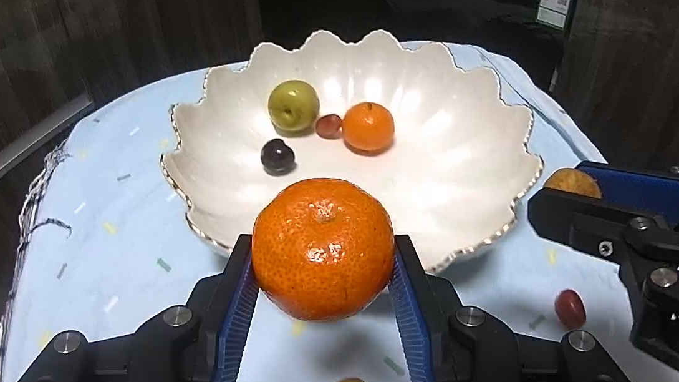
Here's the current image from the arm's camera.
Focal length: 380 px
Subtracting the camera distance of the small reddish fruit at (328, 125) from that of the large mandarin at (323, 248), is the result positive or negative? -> negative
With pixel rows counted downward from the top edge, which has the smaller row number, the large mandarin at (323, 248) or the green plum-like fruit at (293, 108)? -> the green plum-like fruit
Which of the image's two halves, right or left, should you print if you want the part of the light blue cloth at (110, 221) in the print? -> left
